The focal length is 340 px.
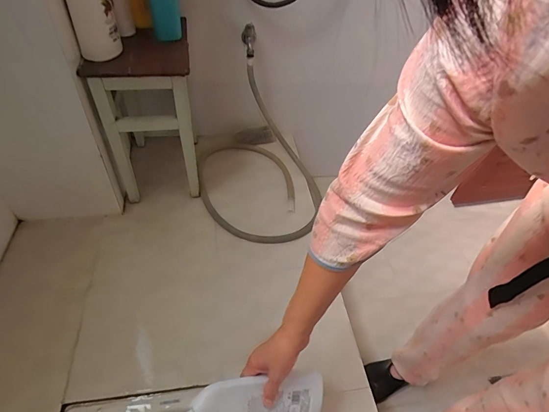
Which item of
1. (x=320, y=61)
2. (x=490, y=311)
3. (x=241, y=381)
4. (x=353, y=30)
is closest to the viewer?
(x=241, y=381)

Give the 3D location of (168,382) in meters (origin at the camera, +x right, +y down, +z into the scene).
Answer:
(-0.214, 0.356, 0.688)

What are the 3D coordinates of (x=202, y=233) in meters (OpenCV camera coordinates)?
(-0.200, 0.075, 0.948)

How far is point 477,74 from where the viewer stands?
23.5cm

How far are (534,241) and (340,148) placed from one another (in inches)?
37.87

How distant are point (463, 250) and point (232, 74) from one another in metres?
1.070

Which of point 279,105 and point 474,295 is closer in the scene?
point 474,295

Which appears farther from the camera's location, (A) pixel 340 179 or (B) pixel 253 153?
(B) pixel 253 153

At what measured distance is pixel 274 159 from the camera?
1187 millimetres

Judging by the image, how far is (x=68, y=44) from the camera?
0.686 m

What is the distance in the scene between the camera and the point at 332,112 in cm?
136.0

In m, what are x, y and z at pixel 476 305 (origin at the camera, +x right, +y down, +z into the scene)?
(0.338, 0.167, 0.573)

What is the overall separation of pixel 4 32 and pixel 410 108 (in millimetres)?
647

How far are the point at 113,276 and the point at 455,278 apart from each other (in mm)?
1036

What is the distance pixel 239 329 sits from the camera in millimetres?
778

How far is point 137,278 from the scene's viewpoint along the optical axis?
0.826 metres

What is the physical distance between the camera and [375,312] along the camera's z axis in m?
1.082

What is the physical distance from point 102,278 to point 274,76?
79.8cm

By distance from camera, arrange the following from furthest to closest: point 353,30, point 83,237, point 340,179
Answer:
point 353,30, point 83,237, point 340,179

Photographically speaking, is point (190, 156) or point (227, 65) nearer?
point (190, 156)

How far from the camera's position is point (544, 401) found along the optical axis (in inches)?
21.46

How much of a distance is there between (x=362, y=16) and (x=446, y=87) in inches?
39.67

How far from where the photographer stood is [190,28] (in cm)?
101.6
